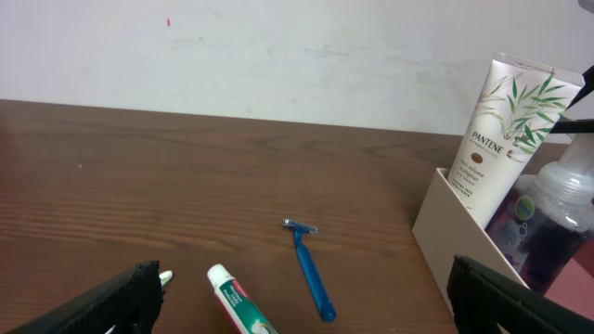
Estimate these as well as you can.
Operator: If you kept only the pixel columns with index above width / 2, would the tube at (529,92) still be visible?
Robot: yes
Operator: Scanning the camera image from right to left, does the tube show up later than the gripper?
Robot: no
